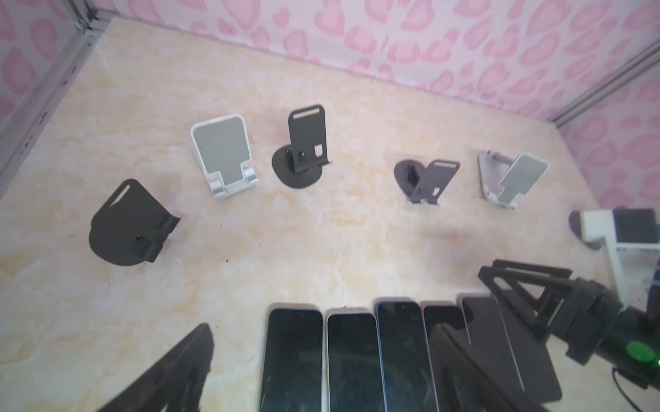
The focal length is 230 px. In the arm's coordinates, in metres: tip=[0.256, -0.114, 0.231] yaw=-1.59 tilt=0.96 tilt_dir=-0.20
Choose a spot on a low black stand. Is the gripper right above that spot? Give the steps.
Low black stand: pixel (134, 225)
Where the gripper would land: (273, 335)
Offset right in the picture ≈ -0.160 m
Offset up in the picture ≈ 0.101 m
Picture right, in the arm's axes = (cos(yaw), sin(yaw)) = (cos(-1.59), sin(-1.59)) = (-0.019, -1.000)
Picture up, in the arm's axes = (-sin(yaw), cos(yaw)) = (1.000, -0.019)
Move = offset right × picture right + offset up × picture up = -0.160 × (-0.019, -1.000) + 0.101 × (1.000, -0.019) = (0.104, 0.158) m
New position = tip + move = (0.256, -0.114) + (0.104, 0.158) = (0.360, 0.044) m
Distance to move = √(0.104² + 0.158²) = 0.189 m
Lined up (within 0.02 m)? 0.189 ≥ 0.02, so no
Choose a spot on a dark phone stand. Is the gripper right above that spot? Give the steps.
Dark phone stand: pixel (422, 182)
Where the gripper would land: (273, 335)
Offset right in the picture ≈ 0.229 m
Offset up in the picture ≈ 0.213 m
Picture right, in the arm's axes = (cos(yaw), sin(yaw)) = (cos(-1.59), sin(-1.59)) = (-0.019, -1.000)
Picture up, in the arm's axes = (-sin(yaw), cos(yaw)) = (1.000, -0.019)
Move = offset right × picture right + offset up × picture up = 0.229 × (-0.019, -1.000) + 0.213 × (1.000, -0.019) = (0.209, -0.233) m
New position = tip + move = (0.256, -0.114) + (0.209, -0.233) = (0.465, -0.347) m
Distance to move = √(0.209² + (-0.233)²) = 0.313 m
Lined up (within 0.02 m)? 0.313 ≥ 0.02, so no
